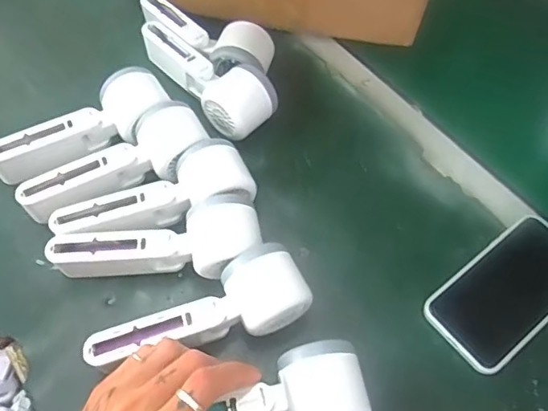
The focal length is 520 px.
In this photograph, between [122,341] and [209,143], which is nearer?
[122,341]

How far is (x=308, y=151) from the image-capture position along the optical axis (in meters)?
0.516

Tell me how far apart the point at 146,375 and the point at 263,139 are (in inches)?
10.28

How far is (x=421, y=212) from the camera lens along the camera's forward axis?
19.16 inches

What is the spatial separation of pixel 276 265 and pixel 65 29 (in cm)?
40.1

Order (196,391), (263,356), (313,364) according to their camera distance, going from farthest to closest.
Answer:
1. (263,356)
2. (313,364)
3. (196,391)

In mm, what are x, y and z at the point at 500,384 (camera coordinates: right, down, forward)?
(176, 139, 403)

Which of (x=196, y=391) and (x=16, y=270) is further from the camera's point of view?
(x=16, y=270)

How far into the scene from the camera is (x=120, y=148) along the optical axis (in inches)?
17.84

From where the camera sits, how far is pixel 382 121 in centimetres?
54.0

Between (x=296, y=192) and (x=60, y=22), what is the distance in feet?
1.161

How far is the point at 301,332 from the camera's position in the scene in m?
0.425

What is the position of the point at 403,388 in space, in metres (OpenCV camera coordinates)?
(0.102, 0.144, 0.405)

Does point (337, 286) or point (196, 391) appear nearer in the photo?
point (196, 391)

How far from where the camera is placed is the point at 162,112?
1.511 feet

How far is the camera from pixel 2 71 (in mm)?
553

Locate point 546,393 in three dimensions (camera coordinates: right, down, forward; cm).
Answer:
(21.3, 14.7, 40.4)

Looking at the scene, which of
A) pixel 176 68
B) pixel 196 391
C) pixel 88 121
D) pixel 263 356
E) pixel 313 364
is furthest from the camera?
pixel 176 68

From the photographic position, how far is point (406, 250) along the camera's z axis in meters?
0.463

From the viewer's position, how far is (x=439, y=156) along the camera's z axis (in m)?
0.522

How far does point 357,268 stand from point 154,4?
357 millimetres

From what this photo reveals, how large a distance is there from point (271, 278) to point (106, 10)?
16.32 inches

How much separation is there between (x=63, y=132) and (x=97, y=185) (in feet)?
0.204
